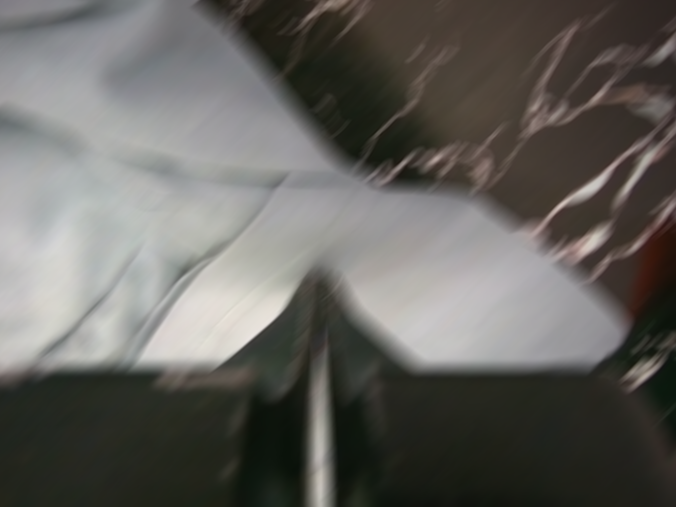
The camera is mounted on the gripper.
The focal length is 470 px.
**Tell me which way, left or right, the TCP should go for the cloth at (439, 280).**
Right.

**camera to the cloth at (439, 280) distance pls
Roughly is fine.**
Approximately 6 in.

